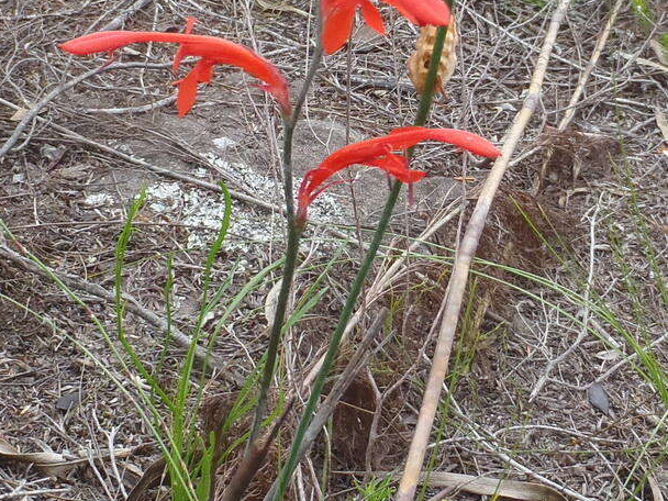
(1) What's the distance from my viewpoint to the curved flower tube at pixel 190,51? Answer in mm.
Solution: 341 millimeters
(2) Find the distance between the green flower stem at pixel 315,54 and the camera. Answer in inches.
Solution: 12.5 inches
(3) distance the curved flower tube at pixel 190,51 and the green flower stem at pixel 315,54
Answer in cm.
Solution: 3.7 centimeters
